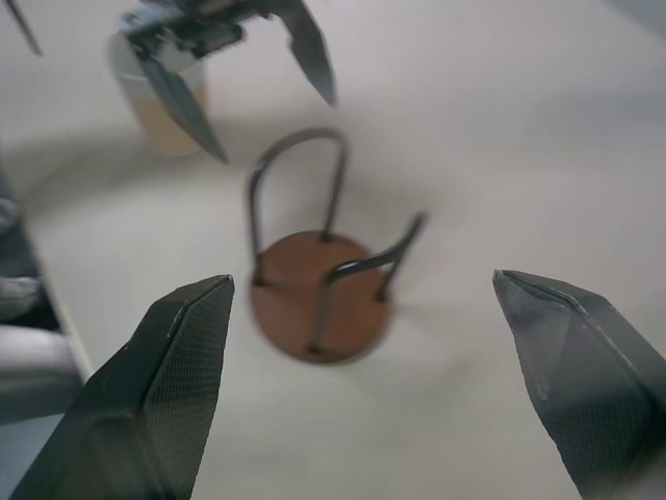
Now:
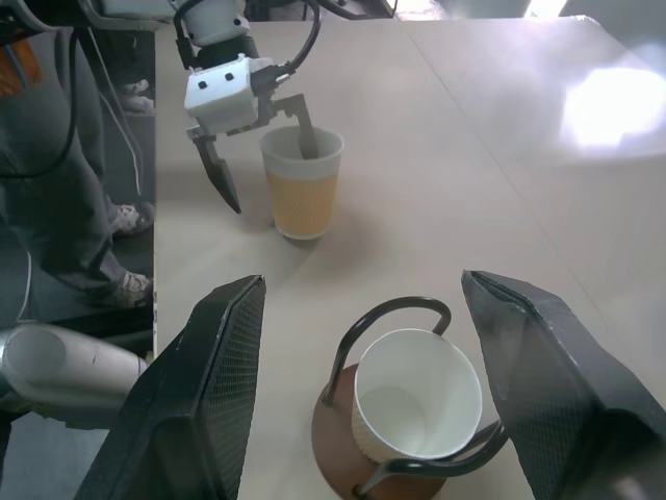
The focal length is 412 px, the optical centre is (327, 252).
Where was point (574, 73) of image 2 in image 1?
out of view
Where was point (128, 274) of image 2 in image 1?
[7, 280]
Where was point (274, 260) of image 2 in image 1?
[168, 187]
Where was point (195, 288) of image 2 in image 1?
[90, 239]
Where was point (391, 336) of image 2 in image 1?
moved
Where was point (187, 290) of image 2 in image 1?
[82, 243]
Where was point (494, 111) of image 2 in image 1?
out of view
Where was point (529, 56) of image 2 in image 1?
out of view
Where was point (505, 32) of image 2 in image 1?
out of view
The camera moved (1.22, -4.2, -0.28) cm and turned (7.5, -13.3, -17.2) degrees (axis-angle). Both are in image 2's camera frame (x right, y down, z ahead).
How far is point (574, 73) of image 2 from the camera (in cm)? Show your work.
Same point in image 1: out of view, so can't triangulate
Depth ≈ 65.9 cm
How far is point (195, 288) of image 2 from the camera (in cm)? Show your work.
Same point in image 1: (90, 239)
Lens distortion: small
With the camera's turn undone = (90, 239) rotated by (-7.5, 13.3, 17.2) degrees = (209, 242)
Parallax in y = 242 − 288 = -46 px
Pixels from centre = 242 − 252 = -10 px
Depth = (focal length × move down − pixels from centre × move ahead) / parallax = (412 × (-4.2) − (-10) × (-0.28)) / (-46) = (-1730.4 − 2.8) / (-46) = -1733.2 / (-46) = 37.7 cm
